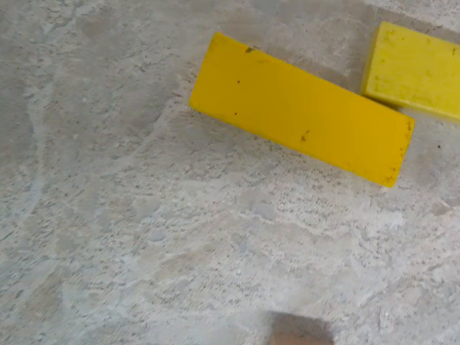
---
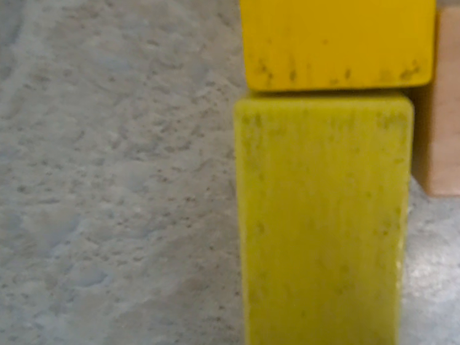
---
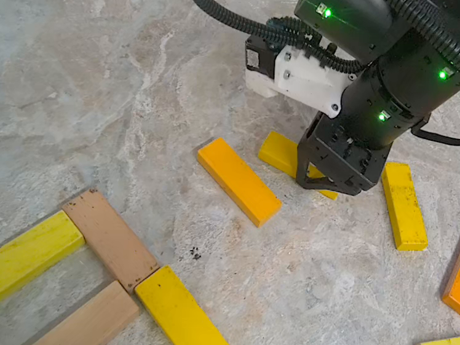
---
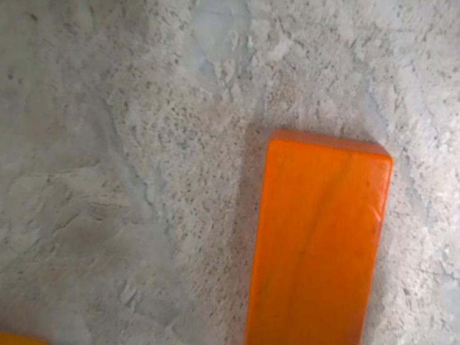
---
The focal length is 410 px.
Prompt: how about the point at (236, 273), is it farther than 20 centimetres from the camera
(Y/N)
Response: N

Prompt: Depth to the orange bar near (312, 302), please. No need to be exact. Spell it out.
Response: ten centimetres

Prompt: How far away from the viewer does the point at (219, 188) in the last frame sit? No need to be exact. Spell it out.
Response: eleven centimetres

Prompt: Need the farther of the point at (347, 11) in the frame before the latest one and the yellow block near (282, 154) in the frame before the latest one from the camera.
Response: the yellow block near (282, 154) in the frame before the latest one

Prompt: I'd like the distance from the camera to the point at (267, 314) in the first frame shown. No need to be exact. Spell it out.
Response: eighteen centimetres

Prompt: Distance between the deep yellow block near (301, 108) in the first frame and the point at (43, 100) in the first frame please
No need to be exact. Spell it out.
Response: ten centimetres

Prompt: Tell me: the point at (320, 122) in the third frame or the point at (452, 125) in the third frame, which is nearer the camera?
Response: the point at (320, 122) in the third frame

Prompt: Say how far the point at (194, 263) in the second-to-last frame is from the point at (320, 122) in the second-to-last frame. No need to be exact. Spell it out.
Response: fifteen centimetres

